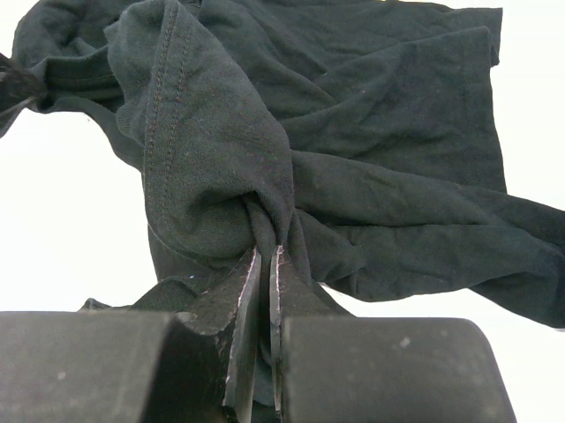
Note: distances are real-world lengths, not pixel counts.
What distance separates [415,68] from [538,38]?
0.422ft

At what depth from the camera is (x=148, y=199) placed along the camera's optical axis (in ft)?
0.402

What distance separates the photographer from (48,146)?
0.298m

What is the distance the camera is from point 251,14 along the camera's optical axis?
282 millimetres

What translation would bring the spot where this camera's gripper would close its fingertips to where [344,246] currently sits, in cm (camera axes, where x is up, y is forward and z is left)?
(-0.3, 8.3, -4.8)

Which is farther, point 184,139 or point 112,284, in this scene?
point 112,284

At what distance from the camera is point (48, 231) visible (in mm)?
280

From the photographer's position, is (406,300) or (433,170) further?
(433,170)

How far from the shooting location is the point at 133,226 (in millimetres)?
279

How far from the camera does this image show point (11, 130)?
30.3 cm

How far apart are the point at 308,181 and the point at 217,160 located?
0.416 ft

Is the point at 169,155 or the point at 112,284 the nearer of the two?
the point at 169,155

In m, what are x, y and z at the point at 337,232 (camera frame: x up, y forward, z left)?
(-0.011, 0.251, -0.040)

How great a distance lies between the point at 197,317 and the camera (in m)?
0.074

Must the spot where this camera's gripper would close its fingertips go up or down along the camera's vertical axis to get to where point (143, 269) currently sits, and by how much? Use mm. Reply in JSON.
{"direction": "down", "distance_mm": 25}

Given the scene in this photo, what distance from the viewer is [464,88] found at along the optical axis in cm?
29.0

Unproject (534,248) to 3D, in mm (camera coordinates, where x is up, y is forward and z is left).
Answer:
(-22, 238, -175)

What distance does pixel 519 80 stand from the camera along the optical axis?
30.2 centimetres

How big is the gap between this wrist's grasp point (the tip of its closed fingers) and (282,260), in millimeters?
28

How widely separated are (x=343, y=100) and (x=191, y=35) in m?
0.168

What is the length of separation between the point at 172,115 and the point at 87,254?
0.663 ft

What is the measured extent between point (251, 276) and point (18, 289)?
0.258 metres

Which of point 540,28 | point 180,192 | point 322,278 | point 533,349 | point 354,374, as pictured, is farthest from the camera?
point 540,28

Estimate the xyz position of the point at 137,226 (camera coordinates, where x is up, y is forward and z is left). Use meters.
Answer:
(-0.008, 0.279, 0.118)

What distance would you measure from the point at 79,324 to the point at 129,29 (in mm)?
150

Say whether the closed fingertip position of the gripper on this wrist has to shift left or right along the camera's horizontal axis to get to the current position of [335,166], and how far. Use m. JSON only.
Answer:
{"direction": "right", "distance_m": 0.045}

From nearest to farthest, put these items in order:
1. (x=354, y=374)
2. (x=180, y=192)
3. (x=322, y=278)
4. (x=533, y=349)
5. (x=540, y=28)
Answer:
(x=354, y=374), (x=180, y=192), (x=322, y=278), (x=533, y=349), (x=540, y=28)
